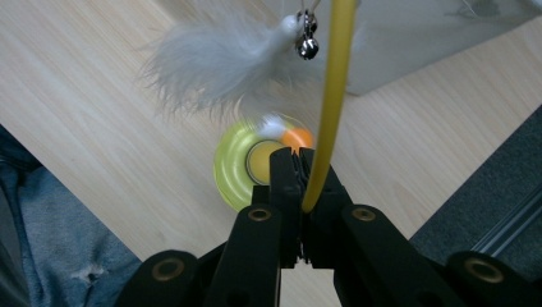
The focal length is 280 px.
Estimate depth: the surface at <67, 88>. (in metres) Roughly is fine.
0.28 metres

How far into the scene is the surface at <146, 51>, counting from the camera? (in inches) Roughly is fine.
11 inches

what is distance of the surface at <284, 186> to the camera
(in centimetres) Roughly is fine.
9 centimetres

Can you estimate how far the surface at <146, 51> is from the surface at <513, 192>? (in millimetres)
1265 millimetres

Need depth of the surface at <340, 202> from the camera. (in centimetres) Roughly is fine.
8 centimetres

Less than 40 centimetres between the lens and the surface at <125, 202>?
yes

